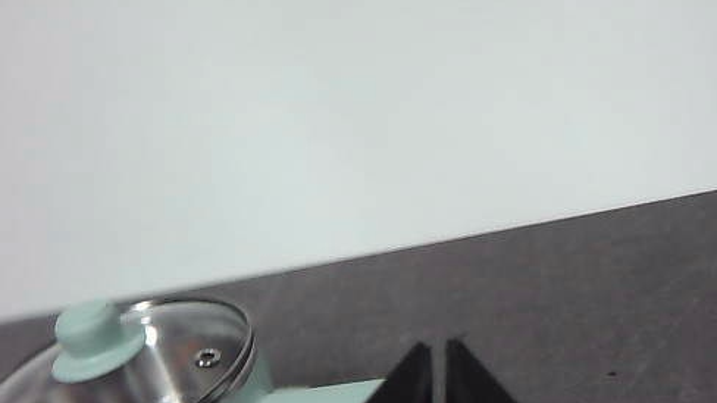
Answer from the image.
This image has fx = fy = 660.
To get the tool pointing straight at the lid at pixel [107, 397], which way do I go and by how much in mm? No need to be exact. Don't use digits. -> one hundred ninety millimetres to the left, one hundred seventy-two millimetres down
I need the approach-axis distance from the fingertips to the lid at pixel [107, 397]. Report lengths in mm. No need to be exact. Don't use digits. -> two hundred sixteen millimetres
